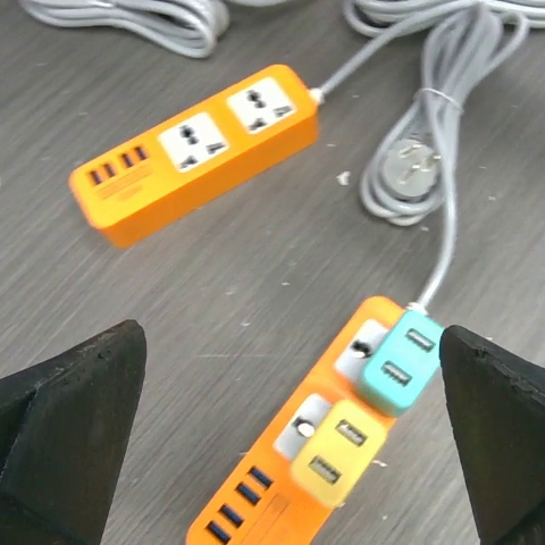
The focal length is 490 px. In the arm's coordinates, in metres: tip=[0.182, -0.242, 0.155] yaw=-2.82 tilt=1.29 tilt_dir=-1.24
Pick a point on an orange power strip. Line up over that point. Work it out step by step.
Orange power strip: pixel (273, 478)
Where the gripper would land: (306, 395)
Offset right in the picture: about -0.017 m
Offset up in the picture: about -0.039 m
Picture right, in the arm's axes = (cos(yaw), sin(yaw)) = (cos(-2.82), sin(-2.82)) = (-0.949, -0.316)
Picture up, in the arm's axes = (-sin(yaw), cos(yaw)) = (0.316, -0.949)
Move = offset right * picture right + offset up * picture up = -0.017 * (-0.949, -0.316) + (-0.039) * (0.316, -0.949) = (0.004, 0.042) m
New position = tip + move = (0.182, -0.242) + (0.004, 0.042) = (0.186, -0.200) m
Length of the move = sqrt(0.004^2 + 0.042^2) = 0.042 m
Lined up before the move (within 0.02 m)? 0.042 >= 0.02, so no
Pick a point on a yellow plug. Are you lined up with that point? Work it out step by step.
Yellow plug: pixel (340, 449)
Where the gripper would land: (306, 395)
Offset right in the picture: about 0.015 m
Offset up in the picture: about -0.029 m
Picture right, in the arm's axes = (cos(yaw), sin(yaw)) = (cos(-2.82), sin(-2.82)) = (-0.949, -0.316)
Picture up, in the arm's axes = (-sin(yaw), cos(yaw)) = (0.316, -0.949)
Move = offset right * picture right + offset up * picture up = 0.015 * (-0.949, -0.316) + (-0.029) * (0.316, -0.949) = (-0.023, 0.023) m
New position = tip + move = (0.182, -0.242) + (-0.023, 0.023) = (0.159, -0.219) m
Length of the move = sqrt((-0.023)^2 + 0.023^2) = 0.033 m
Lined up (within 0.02 m)? 0.033 >= 0.02, so no
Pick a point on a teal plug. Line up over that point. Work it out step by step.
Teal plug: pixel (400, 363)
Where the gripper would land: (306, 395)
Offset right in the picture: about 0.040 m
Offset up in the picture: about 0.004 m
Picture right, in the arm's axes = (cos(yaw), sin(yaw)) = (cos(-2.82), sin(-2.82)) = (-0.949, -0.316)
Picture up, in the arm's axes = (-sin(yaw), cos(yaw)) = (0.316, -0.949)
Move = offset right * picture right + offset up * picture up = 0.040 * (-0.949, -0.316) + 0.004 * (0.316, -0.949) = (-0.037, -0.016) m
New position = tip + move = (0.182, -0.242) + (-0.037, -0.016) = (0.145, -0.258) m
Length of the move = sqrt((-0.037)^2 + (-0.016)^2) = 0.040 m
Lined up before the move (within 0.02 m)? 0.040 >= 0.02, so no
